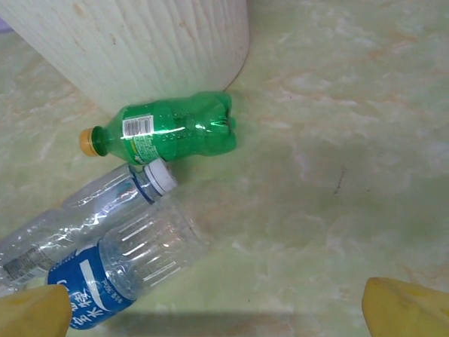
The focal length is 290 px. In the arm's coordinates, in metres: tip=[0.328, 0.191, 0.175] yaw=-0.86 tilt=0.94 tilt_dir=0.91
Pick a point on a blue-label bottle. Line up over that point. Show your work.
Blue-label bottle: pixel (128, 264)
Where the gripper would land: (270, 317)
Gap right in the image ≈ -0.094 m
Gap up in the image ≈ 0.037 m
Image right, in the arm's axes = (cos(yaw), sin(yaw)) = (cos(-0.86), sin(-0.86)) = (0.652, -0.758)
Image up, in the arm's axes = (-sin(yaw), cos(yaw)) = (0.758, 0.652)
Move = gap right * image right + gap up * image up = -0.094 * (0.652, -0.758) + 0.037 * (0.758, 0.652) = (-0.033, 0.095) m
Target = tip + move = (0.328, 0.191) + (-0.033, 0.095) = (0.295, 0.286) m
Length of the move = sqrt((-0.033)^2 + 0.095^2) = 0.101 m
Lined up before the move (within 0.02 m)? 0.101 >= 0.02, so no
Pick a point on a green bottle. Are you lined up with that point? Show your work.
Green bottle: pixel (166, 131)
Where the gripper would land: (270, 317)
Gap right in the image ≈ -0.069 m
Gap up in the image ≈ 0.153 m
Image right, in the arm's axes = (cos(yaw), sin(yaw)) = (cos(-0.86), sin(-0.86)) = (0.652, -0.758)
Image up, in the arm's axes = (-sin(yaw), cos(yaw)) = (0.758, 0.652)
Move = gap right * image right + gap up * image up = -0.069 * (0.652, -0.758) + 0.153 * (0.758, 0.652) = (0.071, 0.152) m
Target = tip + move = (0.328, 0.191) + (0.071, 0.152) = (0.399, 0.343) m
Length of the move = sqrt(0.071^2 + 0.152^2) = 0.168 m
Lined up (within 0.02 m)? 0.168 >= 0.02, so no
